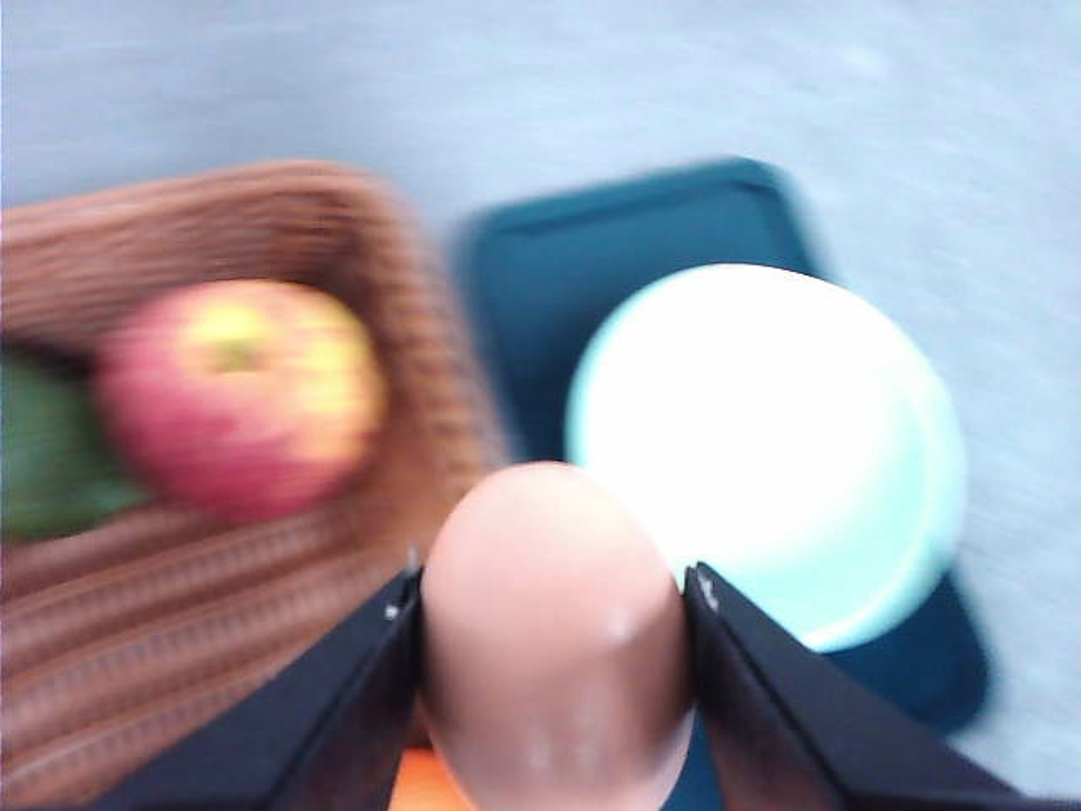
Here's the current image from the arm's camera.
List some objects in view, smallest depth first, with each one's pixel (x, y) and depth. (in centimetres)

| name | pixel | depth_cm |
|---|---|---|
| red yellow apple | [235, 399] | 21.3 |
| green vegetable | [59, 475] | 22.4 |
| brown wooden tray | [120, 639] | 25.2 |
| white bowl | [774, 429] | 32.9 |
| dark blue tray | [539, 277] | 33.4 |

